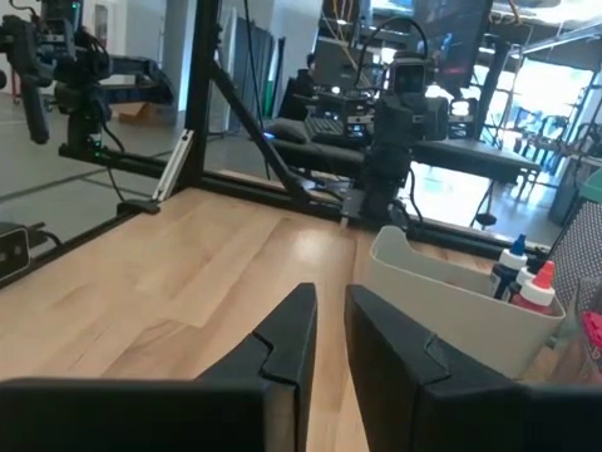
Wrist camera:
> Check which of pixel column 337, row 48 and pixel column 483, row 242 is farther from the camera. Reply in plain English.
Probably pixel column 337, row 48.
> Straight-line distance, pixel column 337, row 48 to pixel column 274, row 123 in m? Reply in plain English.
Roughly 2.812 m.
> What is the Euclidean distance between pixel column 321, row 264 and pixel column 216, row 134 in m? Reply in plain English.
Looks like 0.484 m.
> Estimate the distance between the camera and pixel column 274, row 123. (in m) Reply in plain English.
1.206 m or so.
> How much is the distance from pixel column 148, row 373 to pixel column 483, row 242 in m? Reply in plain English.
My estimate is 0.649 m.
> Find the distance between pixel column 544, row 107 and the camera. (in m) Reply in plain English.
I'd estimate 4.181 m.
> Let me know the depth of pixel column 148, row 373. (in m) Reply in plain English.
I'd say 0.323 m.
> Which is closer to the camera if you compare pixel column 321, row 264 and pixel column 216, row 134? Reply in plain English.
Pixel column 321, row 264 is closer to the camera.
